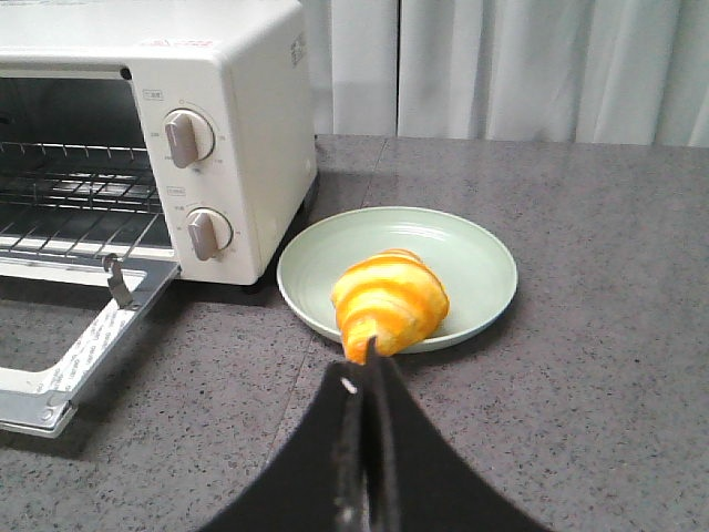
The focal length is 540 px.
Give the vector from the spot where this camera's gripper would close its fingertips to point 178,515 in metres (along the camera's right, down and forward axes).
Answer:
(-0.097, 0.112, 0.185)

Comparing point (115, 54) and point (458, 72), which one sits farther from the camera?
point (458, 72)

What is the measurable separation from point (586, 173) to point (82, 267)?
542 millimetres

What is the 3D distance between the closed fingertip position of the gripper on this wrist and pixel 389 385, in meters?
0.02

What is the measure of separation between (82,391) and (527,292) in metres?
0.34

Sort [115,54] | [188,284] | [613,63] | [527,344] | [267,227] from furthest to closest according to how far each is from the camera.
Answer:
1. [613,63]
2. [188,284]
3. [267,227]
4. [527,344]
5. [115,54]

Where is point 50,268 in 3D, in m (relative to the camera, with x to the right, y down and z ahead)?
(-0.240, 0.012, 0.439)

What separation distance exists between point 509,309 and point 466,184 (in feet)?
0.75

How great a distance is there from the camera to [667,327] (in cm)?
41.8

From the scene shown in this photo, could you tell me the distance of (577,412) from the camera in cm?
35.3

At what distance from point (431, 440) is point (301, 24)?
479mm

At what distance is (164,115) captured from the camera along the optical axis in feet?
1.19

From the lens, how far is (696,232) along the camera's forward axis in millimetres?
530

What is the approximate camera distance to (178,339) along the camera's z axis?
42.1cm

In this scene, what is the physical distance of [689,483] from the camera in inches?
12.19

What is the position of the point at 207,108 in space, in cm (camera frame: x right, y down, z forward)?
(-9.2, -9.3, 35.3)

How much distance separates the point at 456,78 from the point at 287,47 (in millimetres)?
315

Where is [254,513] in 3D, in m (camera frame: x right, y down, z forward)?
(-0.011, 0.030, 0.064)

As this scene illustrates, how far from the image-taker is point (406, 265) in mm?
374

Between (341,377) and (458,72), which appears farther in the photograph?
(458,72)

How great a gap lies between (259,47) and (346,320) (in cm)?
20.7

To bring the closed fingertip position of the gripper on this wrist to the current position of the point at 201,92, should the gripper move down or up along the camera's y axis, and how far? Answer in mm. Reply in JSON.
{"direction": "up", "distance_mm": 134}

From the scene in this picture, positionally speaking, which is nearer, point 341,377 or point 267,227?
point 341,377

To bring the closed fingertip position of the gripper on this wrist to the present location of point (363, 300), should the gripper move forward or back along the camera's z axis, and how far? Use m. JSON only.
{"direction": "forward", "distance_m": 0.240}

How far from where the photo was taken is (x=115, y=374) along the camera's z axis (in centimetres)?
39.4

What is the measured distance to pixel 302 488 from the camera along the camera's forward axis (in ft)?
0.23

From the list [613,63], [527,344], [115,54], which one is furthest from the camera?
[613,63]
